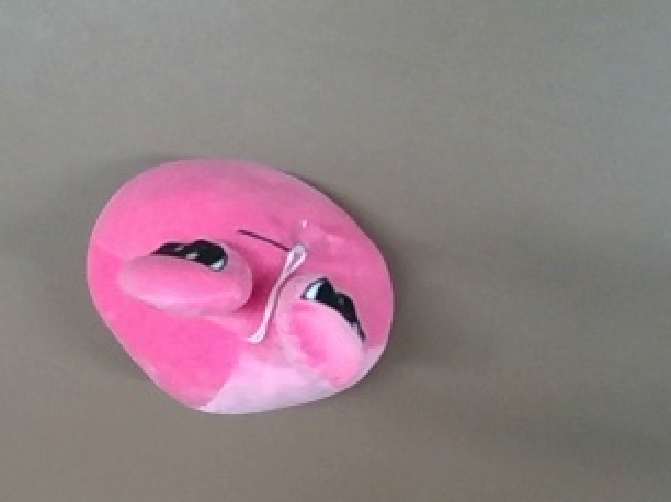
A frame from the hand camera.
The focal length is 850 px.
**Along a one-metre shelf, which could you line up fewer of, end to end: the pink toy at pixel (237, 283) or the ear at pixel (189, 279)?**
The pink toy

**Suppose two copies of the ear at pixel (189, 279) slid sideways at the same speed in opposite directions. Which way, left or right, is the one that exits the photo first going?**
Left

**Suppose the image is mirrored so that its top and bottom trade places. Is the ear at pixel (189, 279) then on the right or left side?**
Left

